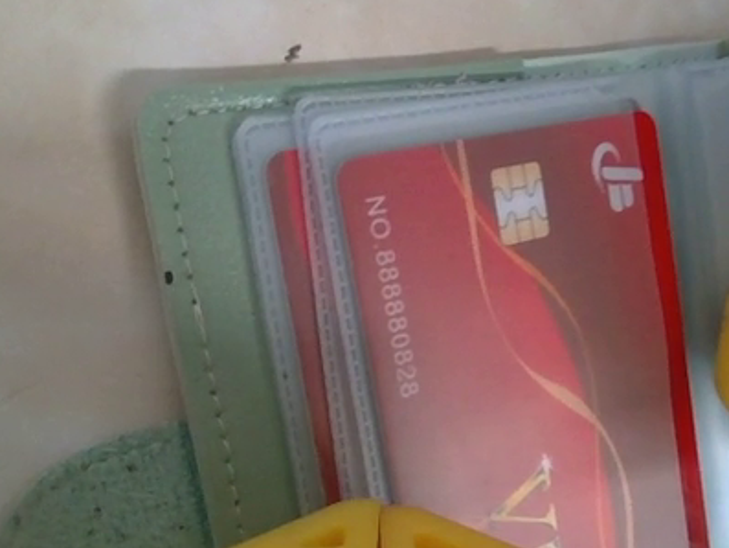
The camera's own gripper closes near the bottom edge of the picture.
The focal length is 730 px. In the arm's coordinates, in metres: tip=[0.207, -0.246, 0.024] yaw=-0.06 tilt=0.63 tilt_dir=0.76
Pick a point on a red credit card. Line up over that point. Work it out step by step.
Red credit card: at (516, 359)
Where the gripper would land: (346, 512)
Gap right in the picture ≈ 0.022 m
Gap up in the picture ≈ 0.022 m
Picture right, in the arm's axes = (cos(yaw), sin(yaw)) = (cos(-0.06), sin(-0.06)) = (0.998, -0.060)
Picture up, in the arm's axes = (-sin(yaw), cos(yaw)) = (0.060, 0.998)
Move = gap right × picture right + gap up × picture up = 0.022 × (0.998, -0.060) + 0.022 × (0.060, 0.998) = (0.023, 0.021) m
Target = tip + move = (0.207, -0.246) + (0.023, 0.021) = (0.230, -0.225) m
Distance to move = √(0.023² + 0.021²) = 0.031 m
Lined up to begin with (within 0.02 m)? 0.031 ≥ 0.02, so no
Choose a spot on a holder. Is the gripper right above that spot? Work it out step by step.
Holder: at (197, 251)
Where the gripper would land: (346, 512)
Gap right in the picture ≈ -0.022 m
Gap up in the picture ≈ 0.038 m
Picture right, in the arm's axes = (cos(yaw), sin(yaw)) = (cos(-0.06), sin(-0.06)) = (0.998, -0.060)
Picture up, in the arm's axes = (-sin(yaw), cos(yaw)) = (0.060, 0.998)
Move = gap right × picture right + gap up × picture up = -0.022 × (0.998, -0.060) + 0.038 × (0.060, 0.998) = (-0.020, 0.039) m
Target = tip + move = (0.207, -0.246) + (-0.020, 0.039) = (0.187, -0.207) m
Distance to move = √((-0.020)² + 0.039²) = 0.044 m
Lined up (within 0.02 m)? 0.044 ≥ 0.02, so no
